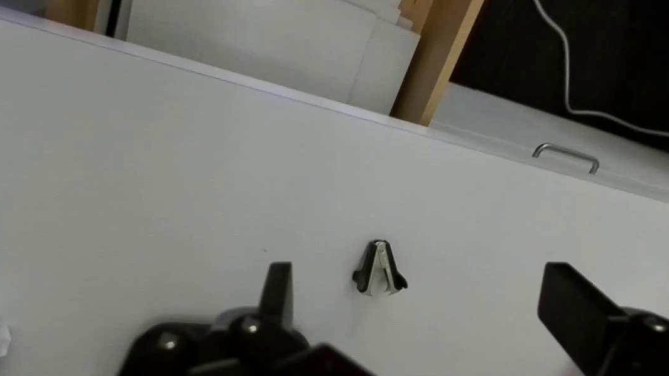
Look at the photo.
1. teleop here, will the staple remover fit between the pads at 20 mm open? Answer yes or no.
no
2. Depth reading at the open drawer in millimeters?
425 mm
